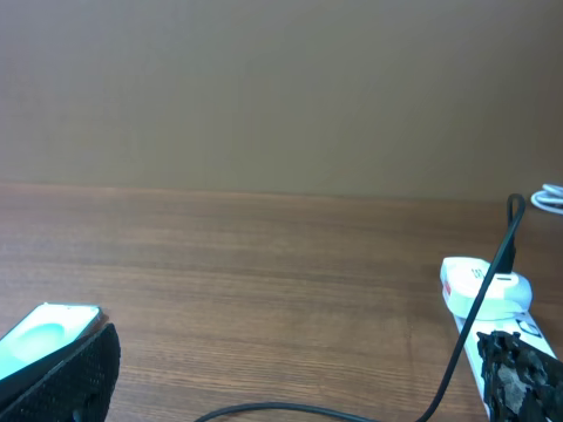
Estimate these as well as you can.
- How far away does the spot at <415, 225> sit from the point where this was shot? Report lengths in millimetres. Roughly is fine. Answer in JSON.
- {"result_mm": 528}
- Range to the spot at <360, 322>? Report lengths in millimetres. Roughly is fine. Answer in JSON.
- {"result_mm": 358}
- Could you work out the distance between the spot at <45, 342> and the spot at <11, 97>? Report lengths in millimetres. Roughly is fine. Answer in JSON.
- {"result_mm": 482}
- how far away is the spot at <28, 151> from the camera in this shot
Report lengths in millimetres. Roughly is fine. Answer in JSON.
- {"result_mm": 678}
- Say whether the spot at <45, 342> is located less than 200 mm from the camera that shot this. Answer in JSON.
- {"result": false}
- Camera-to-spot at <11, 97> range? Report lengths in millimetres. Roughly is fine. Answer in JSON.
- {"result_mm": 637}
